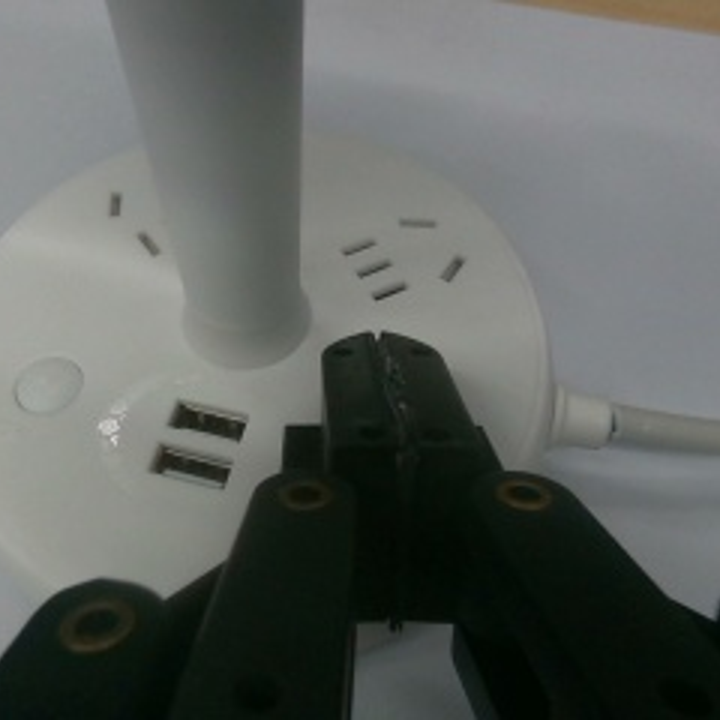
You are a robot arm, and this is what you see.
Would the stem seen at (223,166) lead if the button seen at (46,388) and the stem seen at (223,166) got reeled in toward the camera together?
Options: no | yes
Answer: yes
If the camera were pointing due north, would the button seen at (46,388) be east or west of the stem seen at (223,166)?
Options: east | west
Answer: west
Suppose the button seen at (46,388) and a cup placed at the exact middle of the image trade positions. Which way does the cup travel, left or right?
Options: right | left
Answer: left
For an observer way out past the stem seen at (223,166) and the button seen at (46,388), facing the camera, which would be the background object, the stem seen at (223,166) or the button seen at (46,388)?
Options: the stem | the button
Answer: the stem
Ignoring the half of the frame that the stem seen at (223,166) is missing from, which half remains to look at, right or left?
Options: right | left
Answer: left
